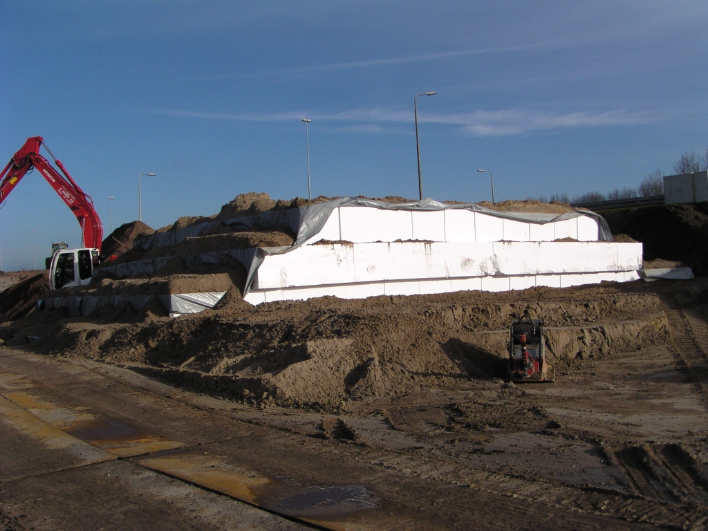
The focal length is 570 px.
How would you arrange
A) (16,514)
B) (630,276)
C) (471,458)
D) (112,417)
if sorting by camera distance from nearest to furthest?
1. (16,514)
2. (471,458)
3. (112,417)
4. (630,276)

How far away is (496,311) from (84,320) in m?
13.7

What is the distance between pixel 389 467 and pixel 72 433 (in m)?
4.69

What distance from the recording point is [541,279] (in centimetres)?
2312

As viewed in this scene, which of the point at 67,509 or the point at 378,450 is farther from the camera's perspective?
the point at 378,450

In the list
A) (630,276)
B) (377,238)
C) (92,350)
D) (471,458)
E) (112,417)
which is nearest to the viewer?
(471,458)

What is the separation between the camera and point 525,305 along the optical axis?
47.7ft

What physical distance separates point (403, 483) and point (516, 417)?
3264 millimetres

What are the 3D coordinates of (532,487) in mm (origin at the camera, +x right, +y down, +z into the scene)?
(1747, 2174, 5578)

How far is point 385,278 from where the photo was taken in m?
18.8

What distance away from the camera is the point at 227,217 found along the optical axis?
932 inches

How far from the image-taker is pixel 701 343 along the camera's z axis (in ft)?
47.3

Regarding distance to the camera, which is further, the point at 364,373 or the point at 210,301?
the point at 210,301

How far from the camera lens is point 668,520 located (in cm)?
469

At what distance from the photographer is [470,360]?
1164 cm

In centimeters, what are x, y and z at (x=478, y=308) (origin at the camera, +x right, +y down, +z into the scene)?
(302, 105, 1377)

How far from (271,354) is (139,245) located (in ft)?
66.7

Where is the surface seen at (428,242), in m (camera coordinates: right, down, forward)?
(2.60, -0.81, 19.88)

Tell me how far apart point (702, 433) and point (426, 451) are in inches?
145

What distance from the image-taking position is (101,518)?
5.05 meters

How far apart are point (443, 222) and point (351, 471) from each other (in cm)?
1609

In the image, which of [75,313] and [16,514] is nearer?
[16,514]

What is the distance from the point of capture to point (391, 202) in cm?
2073
